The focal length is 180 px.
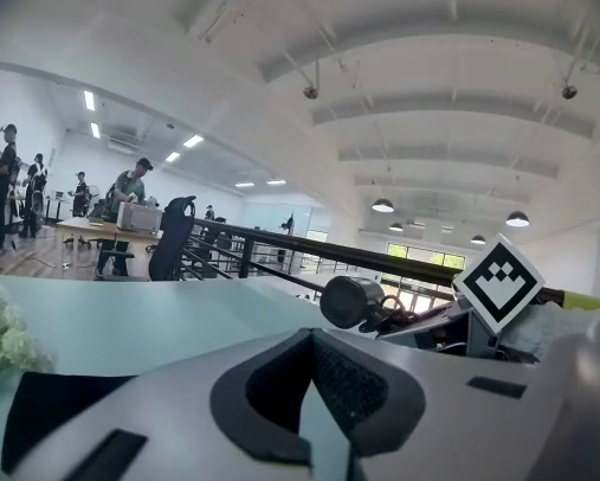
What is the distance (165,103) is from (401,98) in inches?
141.48

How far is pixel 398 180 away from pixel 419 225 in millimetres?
1684

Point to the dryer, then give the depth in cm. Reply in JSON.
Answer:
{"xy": [353, 300], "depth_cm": 22.8}

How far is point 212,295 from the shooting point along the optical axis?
564 millimetres

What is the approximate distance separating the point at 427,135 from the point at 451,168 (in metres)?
1.175

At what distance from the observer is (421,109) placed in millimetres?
2258

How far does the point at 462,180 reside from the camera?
3.580 metres

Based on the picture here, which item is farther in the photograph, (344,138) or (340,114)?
(344,138)

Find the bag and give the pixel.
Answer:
(40,403)

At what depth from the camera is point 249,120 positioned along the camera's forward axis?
2497 millimetres

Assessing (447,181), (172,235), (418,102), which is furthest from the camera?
(447,181)

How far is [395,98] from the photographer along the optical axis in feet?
7.998

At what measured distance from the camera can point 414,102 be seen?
228.4 cm

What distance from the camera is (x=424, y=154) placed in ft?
11.136

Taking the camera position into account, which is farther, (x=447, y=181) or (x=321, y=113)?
(x=447, y=181)

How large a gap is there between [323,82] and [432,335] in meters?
3.618

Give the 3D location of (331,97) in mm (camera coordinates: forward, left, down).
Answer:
(2798, -575, -2680)

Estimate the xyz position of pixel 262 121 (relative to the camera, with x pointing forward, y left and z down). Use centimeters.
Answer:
(269.2, 65.5, -202.4)

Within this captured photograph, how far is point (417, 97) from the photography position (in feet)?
7.311
